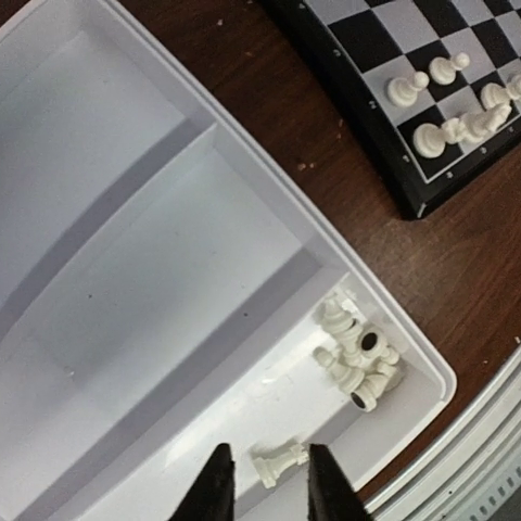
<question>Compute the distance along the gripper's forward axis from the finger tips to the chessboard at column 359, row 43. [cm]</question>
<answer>approx. 12.9 cm</answer>
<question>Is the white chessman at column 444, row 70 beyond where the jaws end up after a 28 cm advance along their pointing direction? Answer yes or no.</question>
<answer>no</answer>
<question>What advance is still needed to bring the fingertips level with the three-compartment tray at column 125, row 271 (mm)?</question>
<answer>approx. 84 mm</answer>
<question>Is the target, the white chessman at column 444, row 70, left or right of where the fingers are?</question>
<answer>right</answer>
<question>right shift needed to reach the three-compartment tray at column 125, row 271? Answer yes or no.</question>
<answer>no</answer>
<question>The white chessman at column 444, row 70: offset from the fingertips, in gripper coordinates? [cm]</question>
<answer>right by 9.3 cm, up by 11.9 cm and forward by 13.1 cm</answer>
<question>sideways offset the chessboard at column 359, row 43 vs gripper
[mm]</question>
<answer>right by 44 mm</answer>
